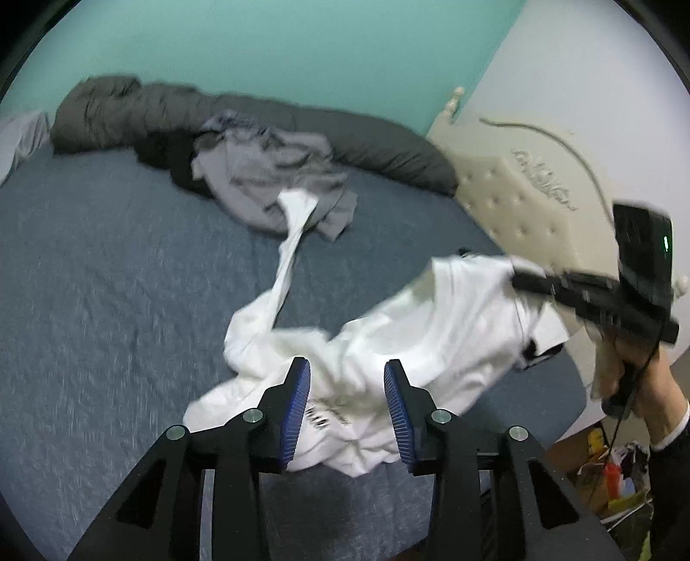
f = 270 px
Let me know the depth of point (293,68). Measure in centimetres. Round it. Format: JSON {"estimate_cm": 85}
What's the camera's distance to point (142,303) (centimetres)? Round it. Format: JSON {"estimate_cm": 32}
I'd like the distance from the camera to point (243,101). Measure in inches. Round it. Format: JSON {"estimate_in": 30}
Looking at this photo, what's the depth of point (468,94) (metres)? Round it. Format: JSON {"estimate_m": 1.08}
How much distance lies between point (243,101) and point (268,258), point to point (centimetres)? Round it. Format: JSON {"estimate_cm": 74}
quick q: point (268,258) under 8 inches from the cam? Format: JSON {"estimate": false}
